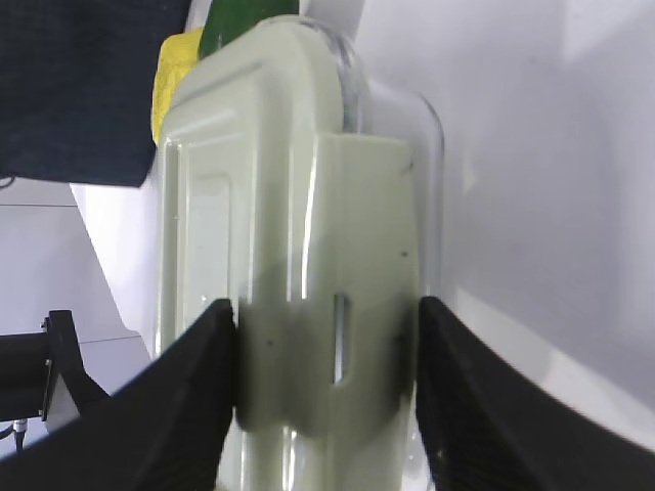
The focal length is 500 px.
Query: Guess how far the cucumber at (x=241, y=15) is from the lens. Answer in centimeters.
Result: around 19 cm
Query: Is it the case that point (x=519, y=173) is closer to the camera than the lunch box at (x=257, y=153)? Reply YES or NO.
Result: NO
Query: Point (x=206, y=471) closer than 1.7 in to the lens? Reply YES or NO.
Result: NO
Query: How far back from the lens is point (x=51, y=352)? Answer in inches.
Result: around 24 in
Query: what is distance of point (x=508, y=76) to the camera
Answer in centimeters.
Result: around 14 cm
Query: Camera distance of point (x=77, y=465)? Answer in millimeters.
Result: around 59 mm
